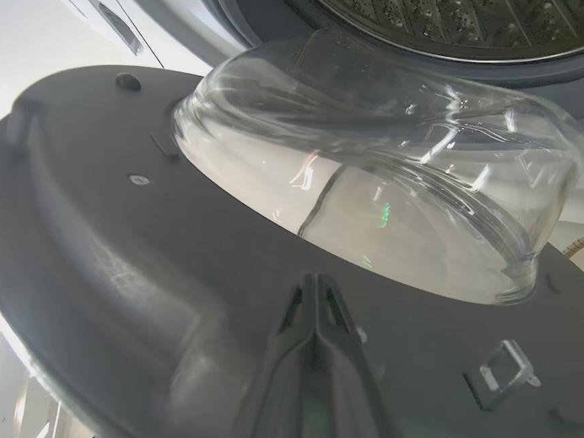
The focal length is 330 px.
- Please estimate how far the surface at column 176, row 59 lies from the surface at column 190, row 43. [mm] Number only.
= 63
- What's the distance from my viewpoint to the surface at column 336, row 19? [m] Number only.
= 0.360
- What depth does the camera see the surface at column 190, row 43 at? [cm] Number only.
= 35.5
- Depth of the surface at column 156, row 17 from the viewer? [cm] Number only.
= 32.4
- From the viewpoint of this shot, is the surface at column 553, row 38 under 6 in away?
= no
